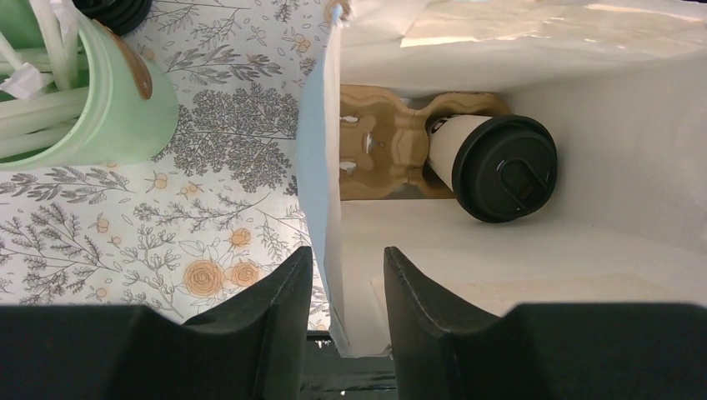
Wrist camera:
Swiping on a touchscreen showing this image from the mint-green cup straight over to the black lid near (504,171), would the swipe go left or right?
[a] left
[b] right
[b] right
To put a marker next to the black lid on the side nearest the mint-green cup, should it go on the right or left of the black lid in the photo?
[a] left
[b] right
[a] left
